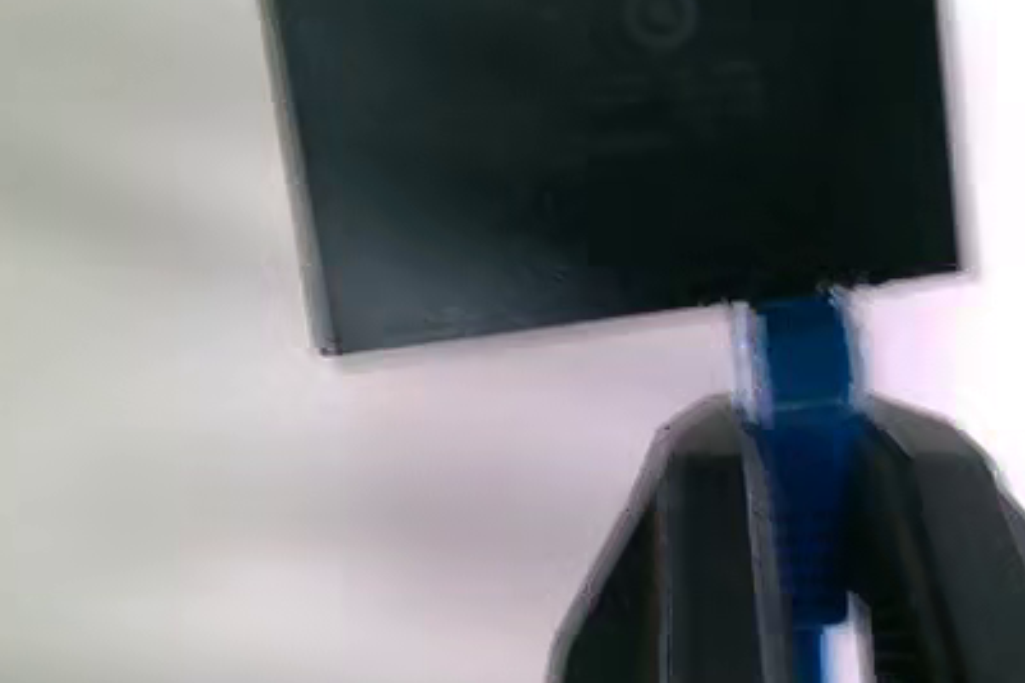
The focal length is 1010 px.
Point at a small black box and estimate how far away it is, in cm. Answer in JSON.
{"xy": [604, 54], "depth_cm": 7.8}
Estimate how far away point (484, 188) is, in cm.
7.9
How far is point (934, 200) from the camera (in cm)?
8.2
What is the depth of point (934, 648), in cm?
6.4
